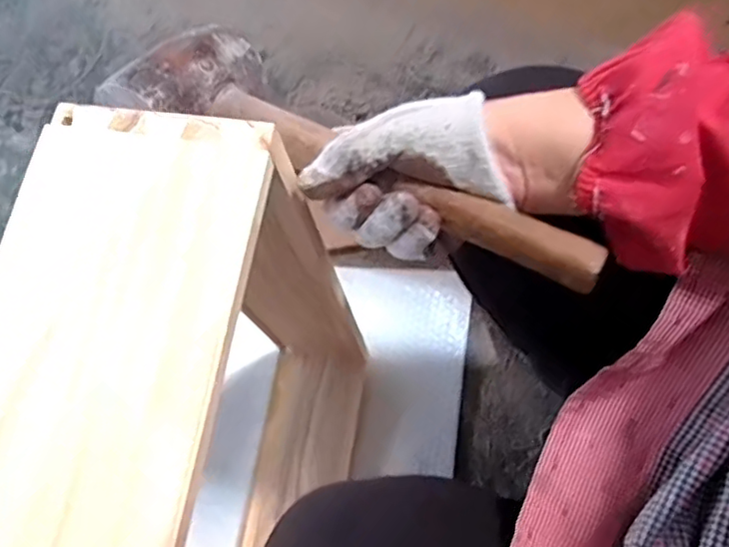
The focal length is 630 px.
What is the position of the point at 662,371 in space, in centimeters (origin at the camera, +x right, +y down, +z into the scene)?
(18.3, 6.1, 39.0)

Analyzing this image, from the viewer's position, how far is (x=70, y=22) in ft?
3.43

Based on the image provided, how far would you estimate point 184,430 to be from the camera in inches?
10.32

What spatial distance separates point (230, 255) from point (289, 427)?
527mm

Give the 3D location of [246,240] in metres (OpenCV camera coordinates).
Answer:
(-0.055, -0.015, 0.292)

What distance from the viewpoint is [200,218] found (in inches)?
11.72

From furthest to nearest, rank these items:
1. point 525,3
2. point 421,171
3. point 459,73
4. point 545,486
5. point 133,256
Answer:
point 459,73 → point 525,3 → point 545,486 → point 421,171 → point 133,256

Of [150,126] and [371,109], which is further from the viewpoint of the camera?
[371,109]

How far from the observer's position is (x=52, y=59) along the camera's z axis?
1029mm

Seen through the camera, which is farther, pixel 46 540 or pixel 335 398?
pixel 335 398

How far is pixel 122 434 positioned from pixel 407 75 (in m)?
0.77

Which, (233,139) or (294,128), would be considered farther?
(294,128)

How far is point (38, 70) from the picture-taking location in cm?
102.4

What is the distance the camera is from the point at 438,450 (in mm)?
794

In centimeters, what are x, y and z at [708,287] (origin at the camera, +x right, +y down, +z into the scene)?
(18.9, 0.8, 34.9)

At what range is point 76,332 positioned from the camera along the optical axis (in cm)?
28.1

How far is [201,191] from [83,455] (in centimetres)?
12.8

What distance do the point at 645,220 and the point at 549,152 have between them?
5.9 centimetres

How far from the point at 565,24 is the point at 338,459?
64.1 centimetres

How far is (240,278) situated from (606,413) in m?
0.26

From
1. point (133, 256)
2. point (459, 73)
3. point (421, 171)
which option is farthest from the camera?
point (459, 73)

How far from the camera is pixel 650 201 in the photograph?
30.1 centimetres

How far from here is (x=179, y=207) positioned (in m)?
0.30
